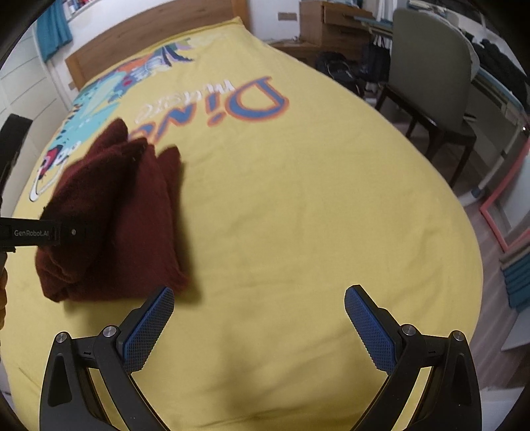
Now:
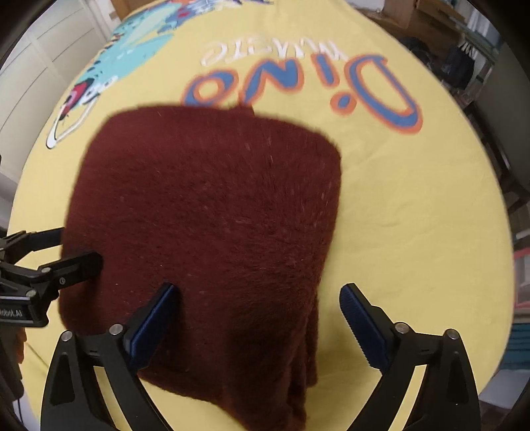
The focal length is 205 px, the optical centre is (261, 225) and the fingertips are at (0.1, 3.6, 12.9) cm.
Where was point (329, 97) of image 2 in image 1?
[208, 119]
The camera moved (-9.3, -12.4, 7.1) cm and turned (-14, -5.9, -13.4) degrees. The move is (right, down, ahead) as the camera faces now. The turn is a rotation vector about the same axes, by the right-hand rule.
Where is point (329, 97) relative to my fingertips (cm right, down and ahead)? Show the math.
Match in image 1: (208, 119)
Lens distortion: too large to triangulate
Depth ≈ 20.5 cm
Right of the camera ≈ 8.2 cm
Down from the camera ≈ -15.7 cm
Offset = (right, down, depth) − fingertips = (8.2, -15.7, 20.5) − (0.1, 3.6, 12.9) = (8.1, -19.3, 7.6) cm
Between the fingers? no
